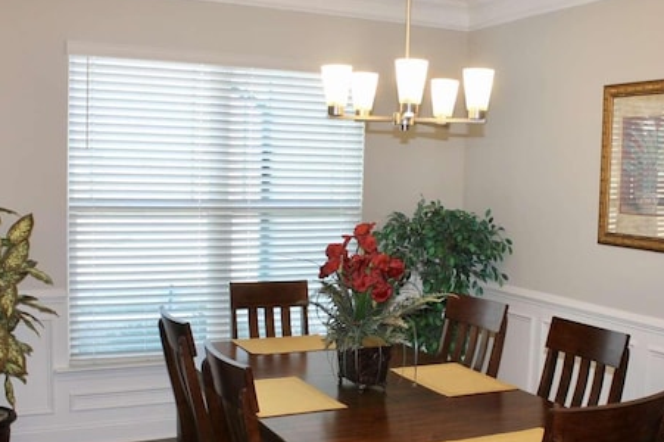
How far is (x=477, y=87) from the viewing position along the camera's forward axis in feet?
9.87

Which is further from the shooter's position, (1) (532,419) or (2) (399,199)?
(2) (399,199)

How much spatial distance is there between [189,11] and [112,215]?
3.99ft

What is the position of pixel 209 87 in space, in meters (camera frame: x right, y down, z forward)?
(-0.70, -0.76, 4.80)

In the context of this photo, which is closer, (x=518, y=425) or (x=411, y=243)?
(x=518, y=425)

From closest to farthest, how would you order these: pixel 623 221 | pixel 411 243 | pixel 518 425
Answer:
1. pixel 518 425
2. pixel 623 221
3. pixel 411 243

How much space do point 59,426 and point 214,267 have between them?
47.6 inches

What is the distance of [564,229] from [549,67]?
0.92m

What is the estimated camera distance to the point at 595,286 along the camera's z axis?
14.3 ft

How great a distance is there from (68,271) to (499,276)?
2.51 meters

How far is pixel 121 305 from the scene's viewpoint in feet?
15.4

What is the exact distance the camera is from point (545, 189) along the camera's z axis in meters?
4.76

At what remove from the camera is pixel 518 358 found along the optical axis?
4.93 metres

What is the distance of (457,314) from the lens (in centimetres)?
371

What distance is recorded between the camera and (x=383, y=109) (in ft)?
17.4

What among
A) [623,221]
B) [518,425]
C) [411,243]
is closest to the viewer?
[518,425]

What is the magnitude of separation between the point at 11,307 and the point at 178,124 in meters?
1.42

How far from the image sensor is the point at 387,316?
293 centimetres

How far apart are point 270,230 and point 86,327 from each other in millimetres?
1190

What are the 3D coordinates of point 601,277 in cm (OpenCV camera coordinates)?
(141, 30, 432)

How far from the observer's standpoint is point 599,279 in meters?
4.33

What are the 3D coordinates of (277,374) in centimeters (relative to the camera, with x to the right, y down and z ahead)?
(-21, 59, 318)

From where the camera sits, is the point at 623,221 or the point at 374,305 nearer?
the point at 374,305
